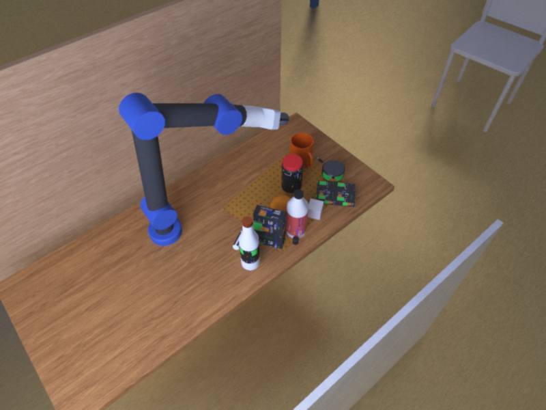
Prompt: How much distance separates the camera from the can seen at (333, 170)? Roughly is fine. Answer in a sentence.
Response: Seen from the camera, the can seen at (333, 170) lies at a depth of 1.6 metres.

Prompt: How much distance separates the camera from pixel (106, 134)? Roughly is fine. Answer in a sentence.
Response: Seen from the camera, pixel (106, 134) lies at a depth of 1.5 metres.

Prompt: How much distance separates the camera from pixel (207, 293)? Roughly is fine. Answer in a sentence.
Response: Seen from the camera, pixel (207, 293) lies at a depth of 1.4 metres.

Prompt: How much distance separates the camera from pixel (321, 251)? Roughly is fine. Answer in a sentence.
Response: Seen from the camera, pixel (321, 251) lies at a depth of 2.3 metres.

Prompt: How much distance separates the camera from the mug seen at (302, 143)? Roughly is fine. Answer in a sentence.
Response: Seen from the camera, the mug seen at (302, 143) lies at a depth of 1.7 metres.

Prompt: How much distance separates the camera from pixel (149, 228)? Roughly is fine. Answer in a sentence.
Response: Seen from the camera, pixel (149, 228) lies at a depth of 1.5 metres.

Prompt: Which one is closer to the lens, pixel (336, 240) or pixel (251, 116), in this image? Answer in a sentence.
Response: Comparing pixel (336, 240) and pixel (251, 116), the smaller distance from the camera belongs to pixel (251, 116).

